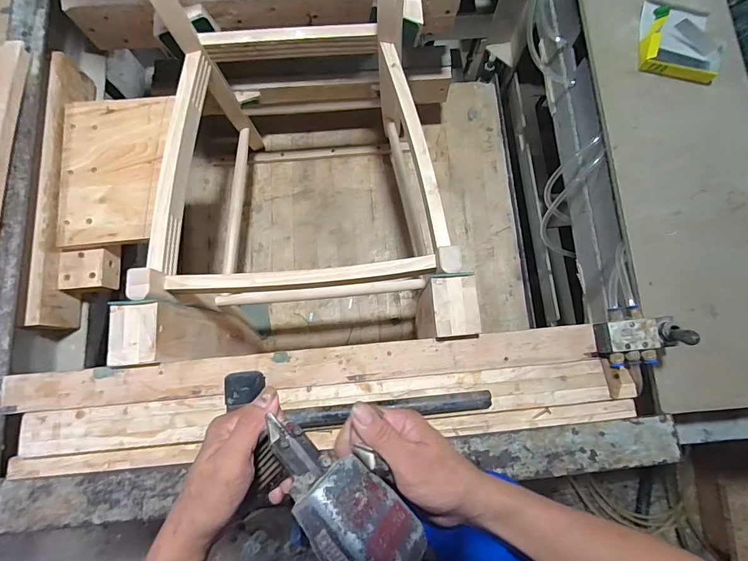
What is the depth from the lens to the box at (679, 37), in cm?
67.4
